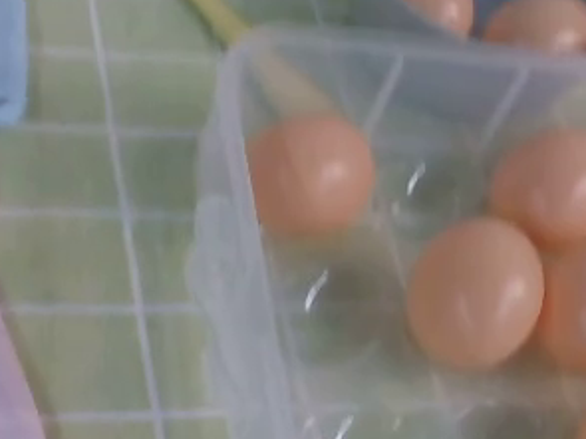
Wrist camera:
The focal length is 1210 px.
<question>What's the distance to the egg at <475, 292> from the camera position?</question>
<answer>36.4 centimetres.</answer>
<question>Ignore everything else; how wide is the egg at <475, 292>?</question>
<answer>4.1 centimetres.</answer>
